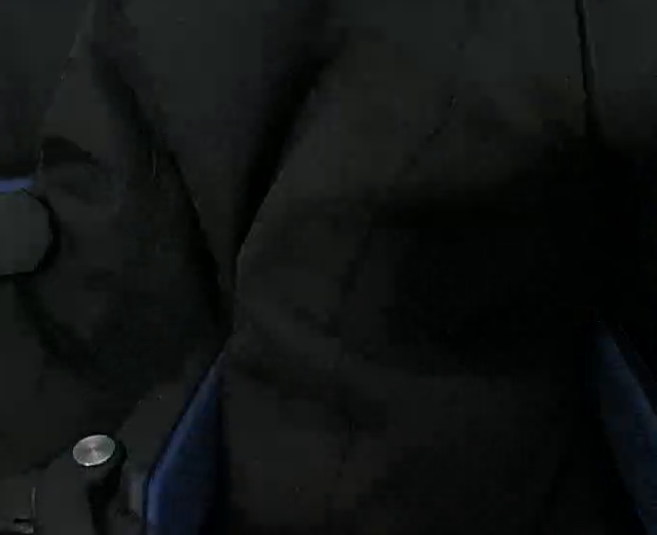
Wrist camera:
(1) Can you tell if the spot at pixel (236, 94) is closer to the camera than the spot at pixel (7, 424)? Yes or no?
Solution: Yes.
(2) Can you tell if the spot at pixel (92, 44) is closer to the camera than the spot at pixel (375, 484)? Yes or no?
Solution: No.
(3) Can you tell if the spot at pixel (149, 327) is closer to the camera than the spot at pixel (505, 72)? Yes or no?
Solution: No.
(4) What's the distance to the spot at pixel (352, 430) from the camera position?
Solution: That's 9.5 cm.
